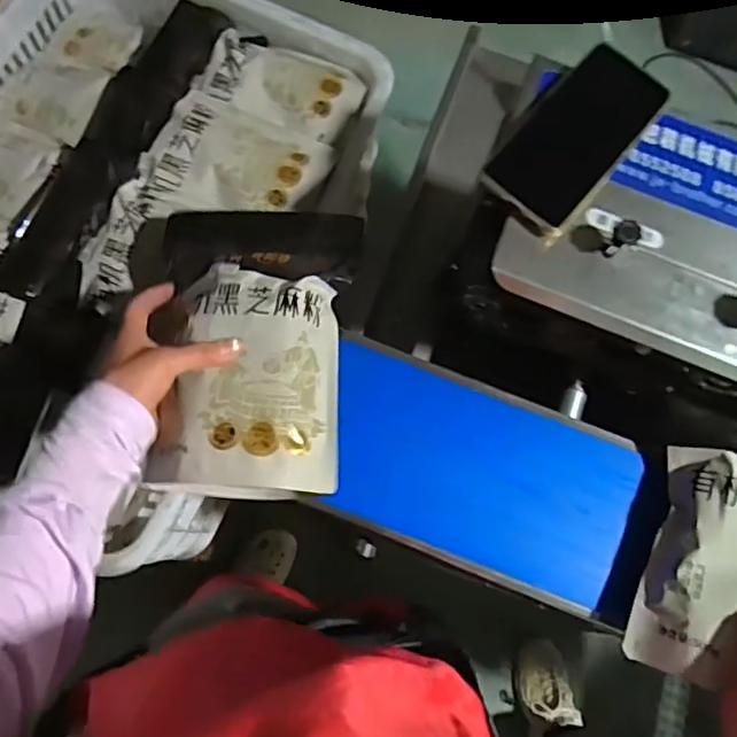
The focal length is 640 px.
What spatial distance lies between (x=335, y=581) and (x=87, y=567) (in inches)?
32.71

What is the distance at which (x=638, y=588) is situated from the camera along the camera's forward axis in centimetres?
49.6

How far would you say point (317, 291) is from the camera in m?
0.521

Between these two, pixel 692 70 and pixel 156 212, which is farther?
pixel 692 70

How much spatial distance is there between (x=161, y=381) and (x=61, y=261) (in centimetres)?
25.7

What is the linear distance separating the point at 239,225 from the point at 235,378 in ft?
0.494

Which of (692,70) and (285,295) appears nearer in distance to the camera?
(285,295)

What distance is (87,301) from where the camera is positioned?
24.60 inches

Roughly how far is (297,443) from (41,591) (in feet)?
0.614

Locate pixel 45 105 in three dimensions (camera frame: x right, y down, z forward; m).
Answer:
(-0.357, -0.291, 0.710)

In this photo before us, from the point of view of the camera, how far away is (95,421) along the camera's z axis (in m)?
0.423

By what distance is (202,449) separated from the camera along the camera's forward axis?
0.462 meters

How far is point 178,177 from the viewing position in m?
0.643

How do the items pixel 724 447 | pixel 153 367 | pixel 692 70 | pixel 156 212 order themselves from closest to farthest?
pixel 153 367, pixel 724 447, pixel 156 212, pixel 692 70

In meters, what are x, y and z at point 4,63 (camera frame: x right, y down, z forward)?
(-0.402, -0.336, 0.708)

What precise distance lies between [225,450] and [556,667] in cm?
109.4

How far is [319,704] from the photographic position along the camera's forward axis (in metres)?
0.245

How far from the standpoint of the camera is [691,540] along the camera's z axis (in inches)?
19.12

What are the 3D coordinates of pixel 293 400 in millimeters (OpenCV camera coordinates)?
(-56, 23, 478)

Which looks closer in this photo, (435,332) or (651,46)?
(435,332)

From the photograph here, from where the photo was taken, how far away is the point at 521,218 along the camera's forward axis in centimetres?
46.6

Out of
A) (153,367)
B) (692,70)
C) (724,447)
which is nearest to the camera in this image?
(153,367)

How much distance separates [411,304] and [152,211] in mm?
278
